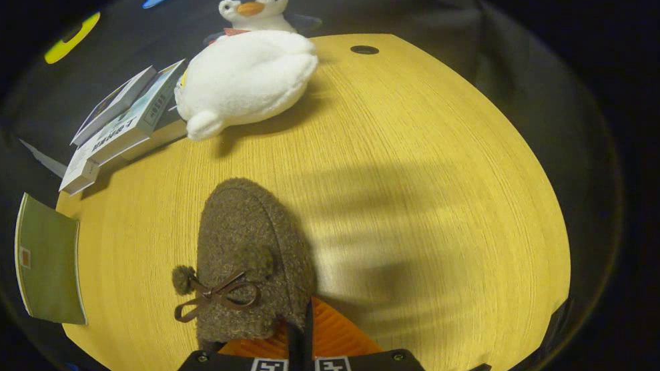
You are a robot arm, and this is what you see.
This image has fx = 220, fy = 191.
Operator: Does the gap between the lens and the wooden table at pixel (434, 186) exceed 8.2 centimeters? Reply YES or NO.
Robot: YES.
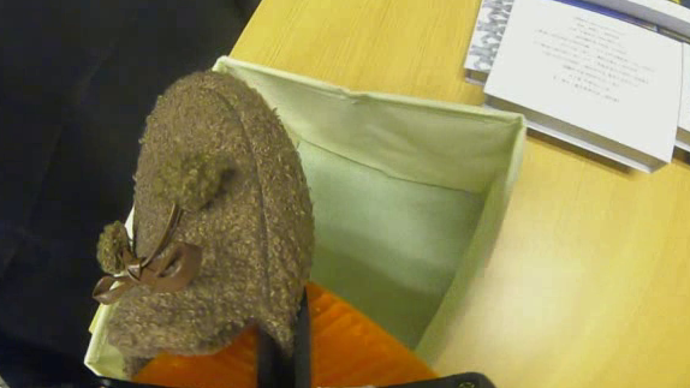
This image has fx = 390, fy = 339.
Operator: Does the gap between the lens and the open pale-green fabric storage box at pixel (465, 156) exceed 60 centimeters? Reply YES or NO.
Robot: NO.
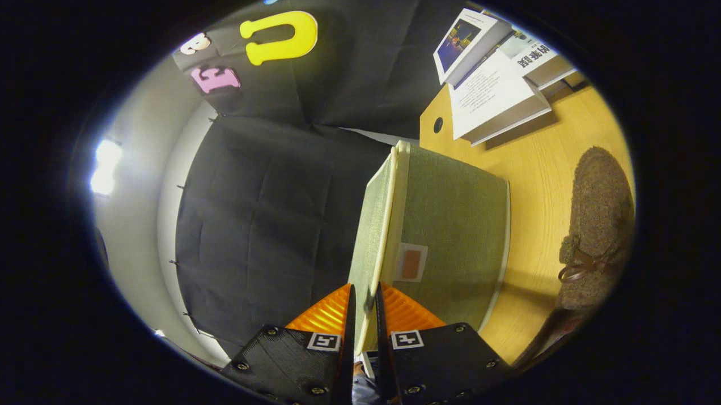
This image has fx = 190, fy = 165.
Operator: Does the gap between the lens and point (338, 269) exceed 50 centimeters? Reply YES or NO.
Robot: YES.
